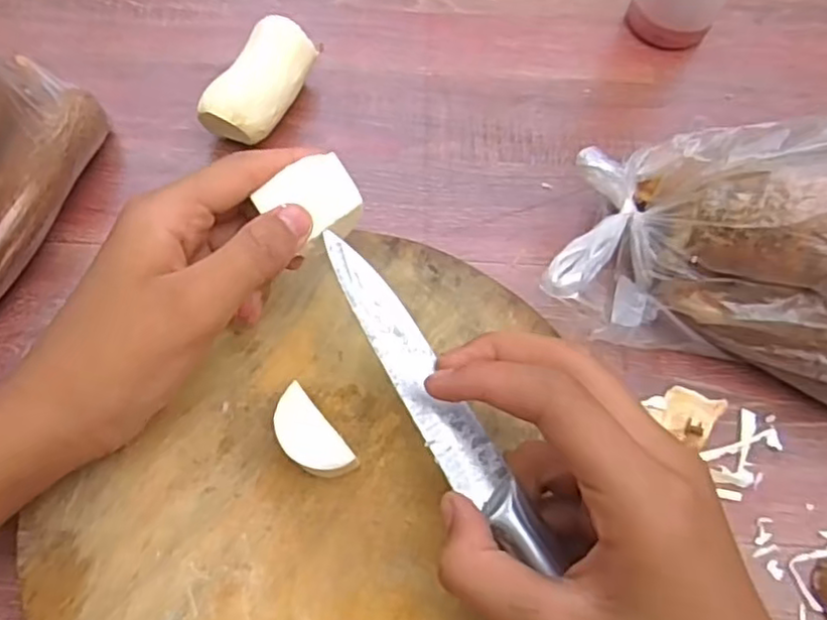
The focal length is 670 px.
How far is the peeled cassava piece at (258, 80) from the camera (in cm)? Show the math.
Edge pixels: (301, 27), (215, 136)
True size ≈ 7.4 cm
Size in pixels = √((301 − 215)² + (136 − 27)²) = 139 px
Depth = focal length × true size ÷ size in pixels = 670 × 7.4 ÷ 139 = 35.7 cm
